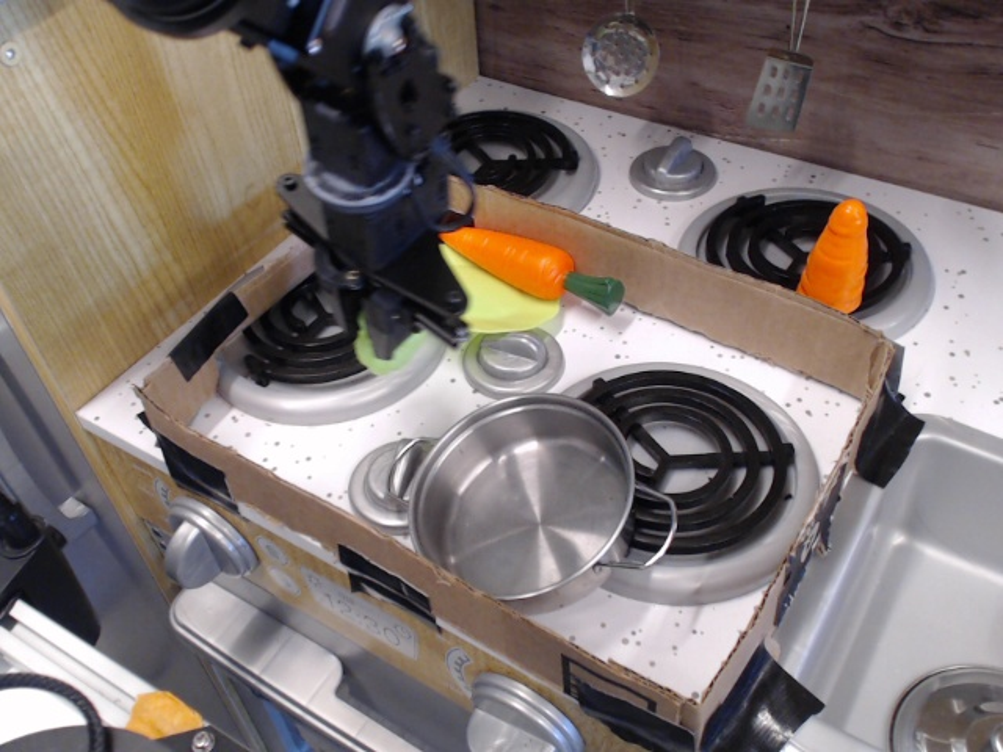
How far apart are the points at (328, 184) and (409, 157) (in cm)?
3.2
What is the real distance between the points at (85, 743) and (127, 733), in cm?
1.2
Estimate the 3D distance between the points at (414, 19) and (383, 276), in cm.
11.3
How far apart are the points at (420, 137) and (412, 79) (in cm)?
2.8
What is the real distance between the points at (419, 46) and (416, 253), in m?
0.10
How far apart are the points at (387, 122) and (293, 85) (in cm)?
4.2
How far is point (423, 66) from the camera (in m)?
0.31
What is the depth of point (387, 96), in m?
0.30
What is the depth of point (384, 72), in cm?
28.8
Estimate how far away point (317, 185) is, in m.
0.34
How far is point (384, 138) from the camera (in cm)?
32.5
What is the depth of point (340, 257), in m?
0.38
